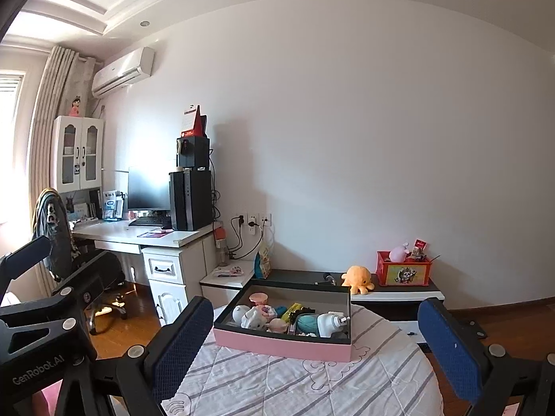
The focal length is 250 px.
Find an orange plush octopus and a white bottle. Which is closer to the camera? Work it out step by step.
Orange plush octopus: at (357, 276), depth ≈ 139.1 cm
White bottle: at (330, 324), depth ≈ 47.3 cm
Depths: 47.3 < 139.1
Closer: white bottle
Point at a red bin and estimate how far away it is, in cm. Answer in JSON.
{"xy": [402, 272], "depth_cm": 144.4}
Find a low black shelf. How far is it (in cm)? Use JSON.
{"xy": [302, 275], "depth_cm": 162.5}
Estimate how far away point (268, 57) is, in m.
1.46
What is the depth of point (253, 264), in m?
1.65
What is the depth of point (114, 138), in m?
1.67
